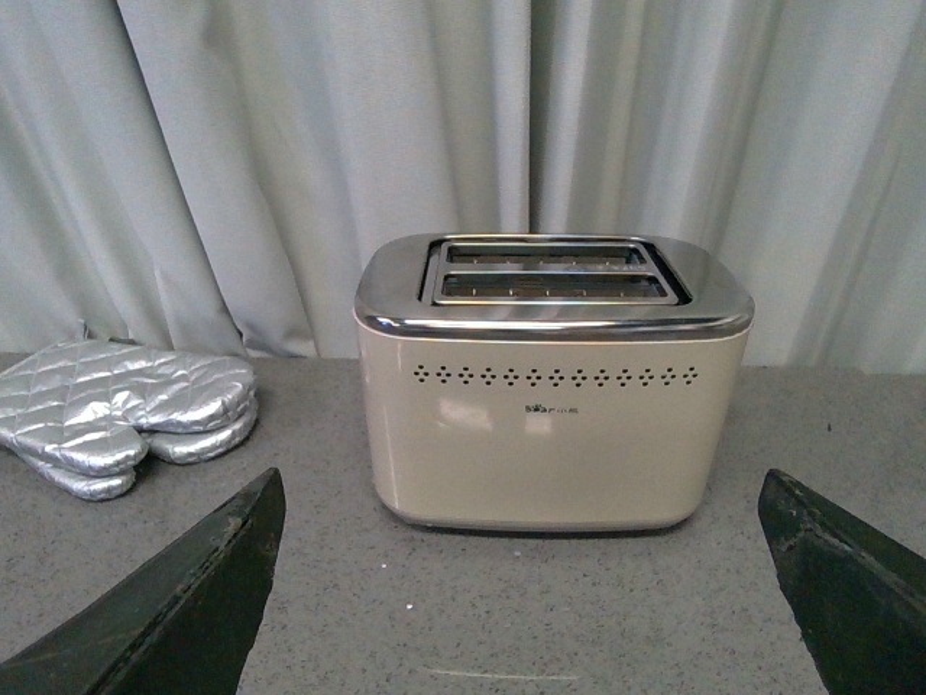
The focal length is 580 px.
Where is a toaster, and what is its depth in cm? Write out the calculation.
Location: (557, 422)
Edge pixels: (363, 380), (732, 387)
Size in the image = √((732 - 363)² + (387 - 380)²) = 369 px
True size ≈ 22.9 cm
Depth = focal length · true size / size in the image = 580 · 22.9 / 369 = 36.0 cm
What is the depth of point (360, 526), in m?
0.43
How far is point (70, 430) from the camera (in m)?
0.48
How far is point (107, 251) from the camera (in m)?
0.59
